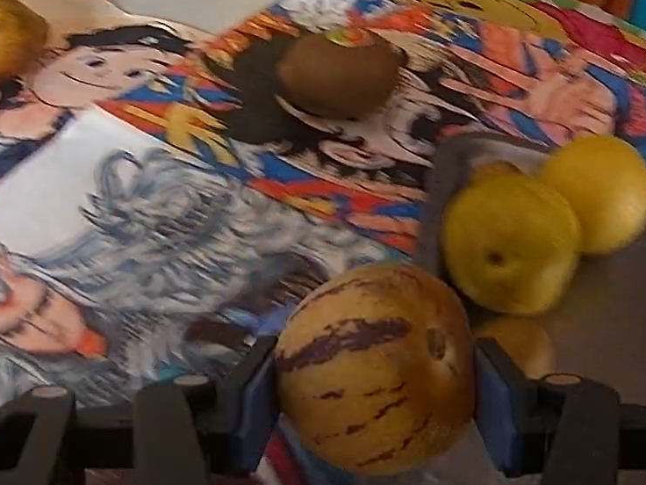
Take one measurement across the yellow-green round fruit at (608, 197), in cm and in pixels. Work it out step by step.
Actual size ≈ 5.5 cm
Opposite edges: (574, 140), (634, 240)
Size in pixels = √((634 - 574)² + (240 - 140)²) = 117 px
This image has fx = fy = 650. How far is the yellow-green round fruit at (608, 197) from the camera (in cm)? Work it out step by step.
Depth = focal length × actual size / size in pixels = 650 × 5.5 / 117 = 30.6 cm
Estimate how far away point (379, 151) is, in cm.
34.7
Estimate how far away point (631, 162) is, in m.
0.292
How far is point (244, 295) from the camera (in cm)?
23.3
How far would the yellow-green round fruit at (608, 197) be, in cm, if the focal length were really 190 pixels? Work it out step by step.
Depth = focal length × actual size / size in pixels = 190 × 5.5 / 117 = 8.9 cm
